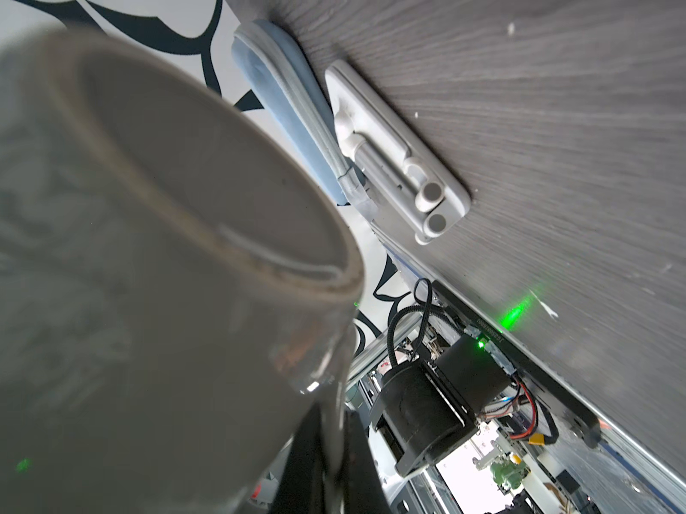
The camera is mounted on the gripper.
Operator: whats closer to the camera pixel (573, 264) or pixel (263, 35)
Options: pixel (573, 264) | pixel (263, 35)
Robot: pixel (573, 264)
Operator: How far away does pixel (673, 233) sit from the point where this was shot?
Robot: 3 inches
Operator: distance camera pixel (353, 443)
Options: 1 inch | 6 inches | 3 inches | 14 inches
Robot: 3 inches
Operator: For this image, determine the depth of pixel (587, 112).
Options: 3 inches | 4 inches
Robot: 3 inches
Operator: I'd like to know which is nearer the camera: pixel (575, 44) or pixel (320, 64).
Options: pixel (320, 64) | pixel (575, 44)
Robot: pixel (575, 44)
Operator: how far apart pixel (573, 264) and pixel (263, 35)
Options: 69 inches | 35 inches | 17 inches | 9 inches
Robot: 9 inches
